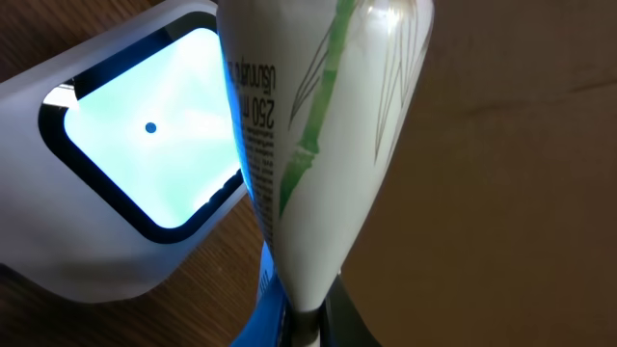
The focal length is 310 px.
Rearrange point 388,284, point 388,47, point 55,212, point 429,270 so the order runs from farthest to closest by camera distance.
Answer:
point 388,284
point 429,270
point 55,212
point 388,47

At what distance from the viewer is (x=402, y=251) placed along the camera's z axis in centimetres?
30.7

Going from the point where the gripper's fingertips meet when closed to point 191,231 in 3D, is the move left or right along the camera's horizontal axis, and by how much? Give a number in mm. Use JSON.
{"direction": "left", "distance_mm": 50}

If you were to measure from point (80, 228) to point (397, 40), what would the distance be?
0.119m

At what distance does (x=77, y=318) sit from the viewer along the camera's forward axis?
147 millimetres

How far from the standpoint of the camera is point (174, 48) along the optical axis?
0.126 m

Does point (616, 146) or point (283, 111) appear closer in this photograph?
point (283, 111)

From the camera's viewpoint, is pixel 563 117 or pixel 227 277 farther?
pixel 227 277

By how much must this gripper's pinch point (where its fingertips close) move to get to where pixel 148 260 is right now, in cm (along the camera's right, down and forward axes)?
(-6.5, 0.2, 3.4)

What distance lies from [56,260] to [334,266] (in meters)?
0.116

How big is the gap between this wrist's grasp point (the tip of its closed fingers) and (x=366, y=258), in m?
0.251

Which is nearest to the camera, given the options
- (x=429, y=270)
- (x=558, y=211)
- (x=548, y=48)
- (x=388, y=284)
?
(x=548, y=48)

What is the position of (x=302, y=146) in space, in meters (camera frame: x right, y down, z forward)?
(-0.001, -0.006, 0.069)

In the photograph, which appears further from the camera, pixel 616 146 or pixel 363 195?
pixel 616 146

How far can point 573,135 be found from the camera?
191mm

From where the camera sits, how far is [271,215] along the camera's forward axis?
0.075 metres

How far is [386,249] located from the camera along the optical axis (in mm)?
313

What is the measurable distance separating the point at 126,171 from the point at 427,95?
7.09 inches

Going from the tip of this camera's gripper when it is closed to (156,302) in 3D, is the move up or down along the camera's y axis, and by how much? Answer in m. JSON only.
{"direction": "down", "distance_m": 0.041}

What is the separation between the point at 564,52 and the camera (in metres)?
0.168

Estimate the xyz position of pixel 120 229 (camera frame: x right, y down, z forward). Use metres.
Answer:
(-0.070, 0.022, 0.117)

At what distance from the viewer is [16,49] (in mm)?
145

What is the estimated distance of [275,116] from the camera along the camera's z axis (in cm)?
6.9

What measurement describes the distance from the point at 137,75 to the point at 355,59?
9.2 cm

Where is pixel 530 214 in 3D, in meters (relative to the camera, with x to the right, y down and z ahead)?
(0.171, 0.032, 0.236)

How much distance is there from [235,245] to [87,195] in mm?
145
